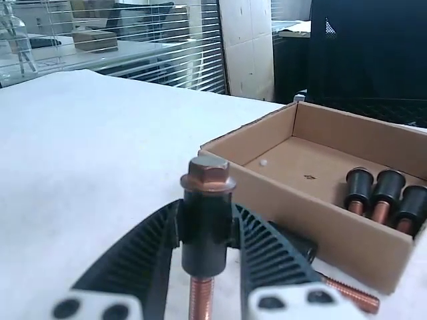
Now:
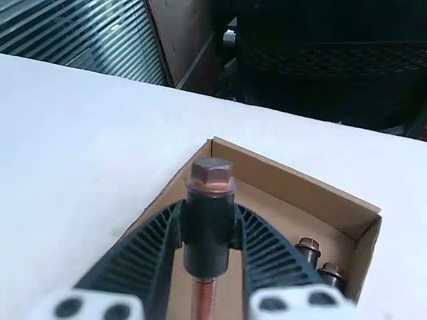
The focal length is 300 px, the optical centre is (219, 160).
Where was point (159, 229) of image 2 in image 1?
on the gripper
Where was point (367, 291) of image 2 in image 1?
out of view
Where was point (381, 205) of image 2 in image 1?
out of view
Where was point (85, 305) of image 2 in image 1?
on the gripper
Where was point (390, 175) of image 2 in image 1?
out of view
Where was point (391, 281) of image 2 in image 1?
out of view
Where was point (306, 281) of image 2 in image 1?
on the gripper
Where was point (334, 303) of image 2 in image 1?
on the gripper
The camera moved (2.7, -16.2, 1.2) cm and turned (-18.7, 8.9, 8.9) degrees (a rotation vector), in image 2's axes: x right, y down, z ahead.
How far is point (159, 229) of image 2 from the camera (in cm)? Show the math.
Same point in image 1: it moves with the camera, so can't triangulate
Estimated depth ≈ 11.0 cm
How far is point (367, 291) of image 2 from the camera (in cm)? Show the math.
Same point in image 1: out of view, so can't triangulate
Estimated depth ≈ 24.0 cm
